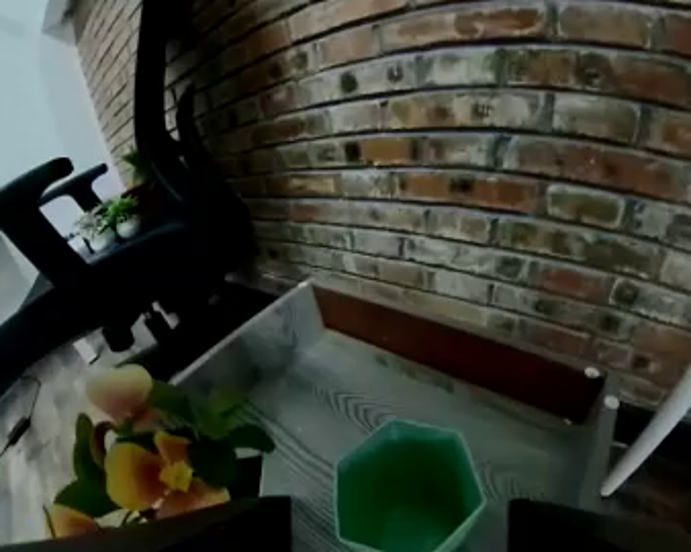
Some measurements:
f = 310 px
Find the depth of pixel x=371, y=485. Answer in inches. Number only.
5.8

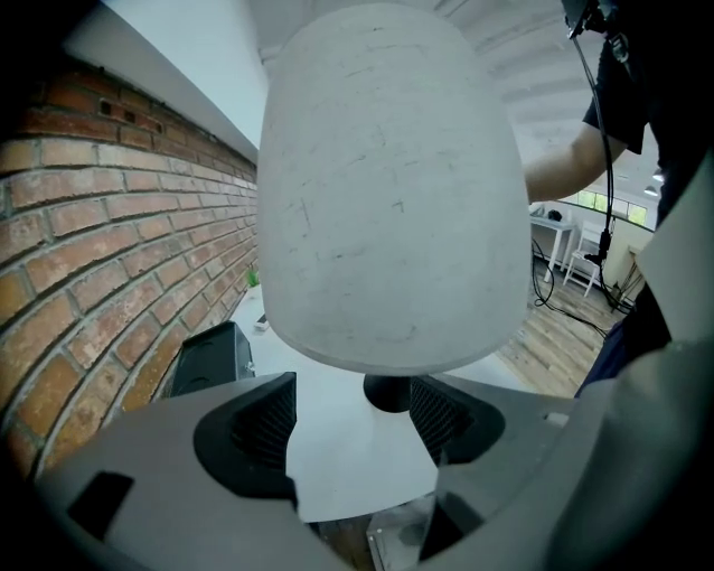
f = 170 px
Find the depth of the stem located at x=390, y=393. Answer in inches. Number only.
8.7

